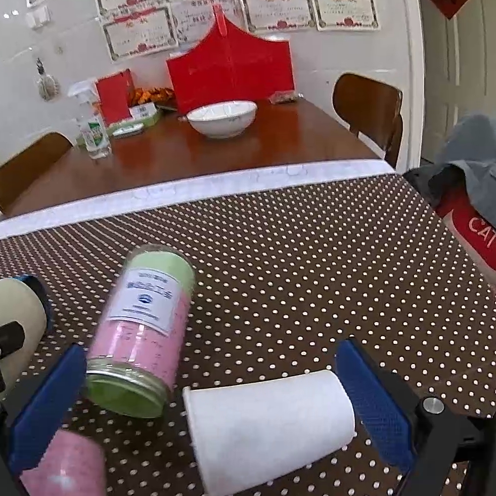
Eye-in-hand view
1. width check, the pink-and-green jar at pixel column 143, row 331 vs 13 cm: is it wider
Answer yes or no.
no
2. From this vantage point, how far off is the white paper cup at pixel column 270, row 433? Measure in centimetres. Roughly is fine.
about 14 cm
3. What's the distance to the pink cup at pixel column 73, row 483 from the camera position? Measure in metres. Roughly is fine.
about 0.13 m
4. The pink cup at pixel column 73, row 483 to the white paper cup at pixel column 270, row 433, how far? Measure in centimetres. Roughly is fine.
about 12 cm
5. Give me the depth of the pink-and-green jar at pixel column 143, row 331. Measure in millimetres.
about 203 mm
